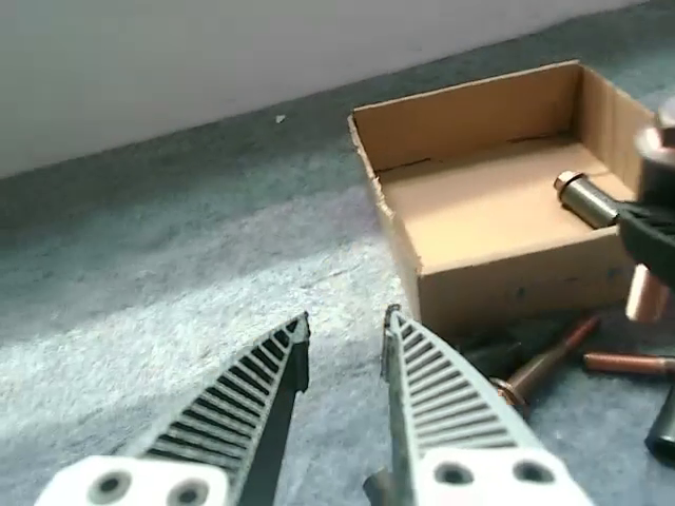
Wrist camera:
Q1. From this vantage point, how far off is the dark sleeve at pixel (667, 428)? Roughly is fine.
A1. 176 millimetres

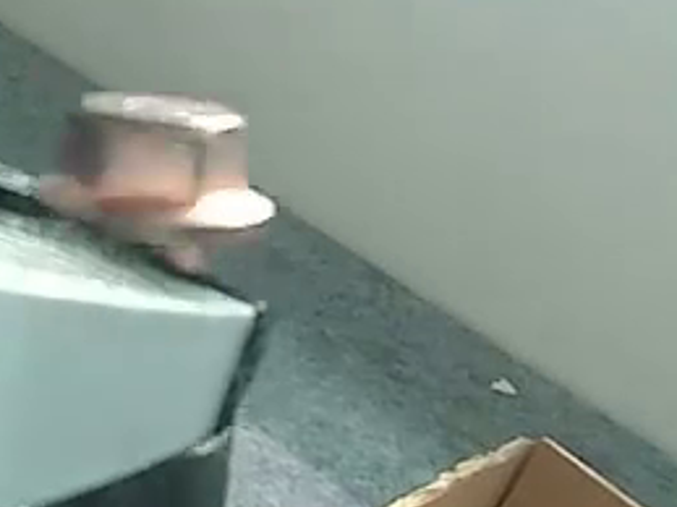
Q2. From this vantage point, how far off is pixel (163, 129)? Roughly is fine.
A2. 95 millimetres

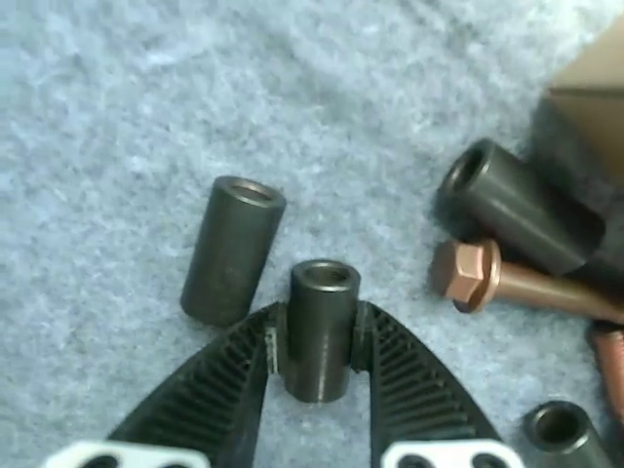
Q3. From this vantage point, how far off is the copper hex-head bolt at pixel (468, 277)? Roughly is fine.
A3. 104 millimetres

